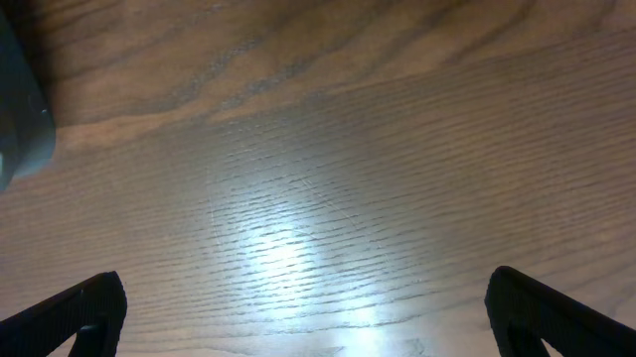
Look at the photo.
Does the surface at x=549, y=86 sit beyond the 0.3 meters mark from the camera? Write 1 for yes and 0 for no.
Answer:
0
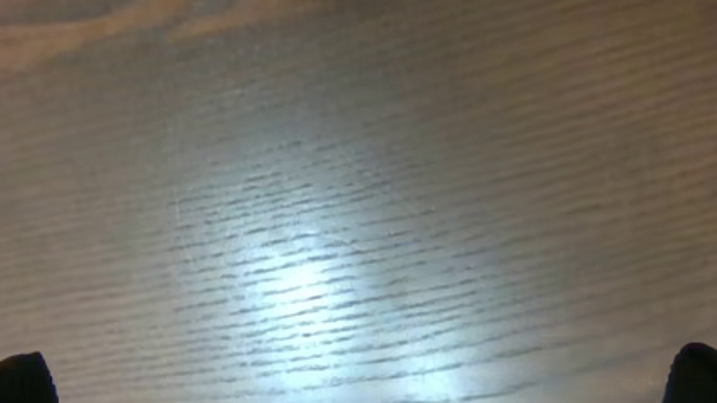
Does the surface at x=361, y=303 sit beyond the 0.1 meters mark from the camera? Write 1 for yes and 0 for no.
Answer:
1
